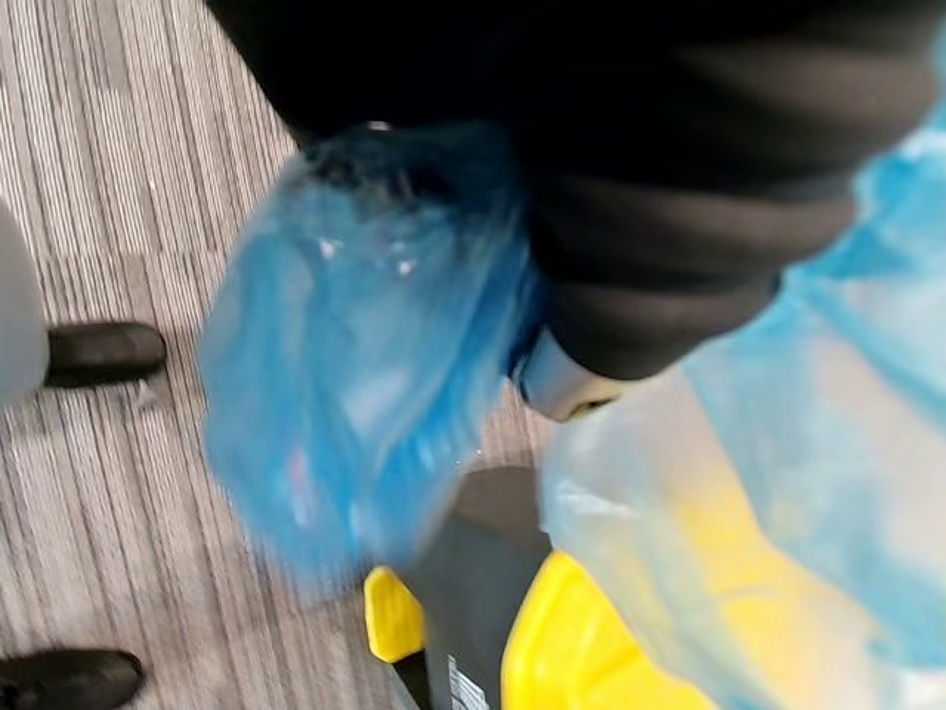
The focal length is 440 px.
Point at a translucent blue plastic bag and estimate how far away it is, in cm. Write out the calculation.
Pixel: (352, 287)
Opposite edges: (226, 275), (496, 400)
Size in the image = sqrt((496 - 226)**2 + (400 - 275)**2) = 298 px
Real size ~ 5.8 cm
Depth = focal length * real size / size in the image = 440 * 5.8 / 298 = 8.6 cm
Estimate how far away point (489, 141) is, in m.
0.072
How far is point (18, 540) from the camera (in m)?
0.456
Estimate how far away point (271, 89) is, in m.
0.070
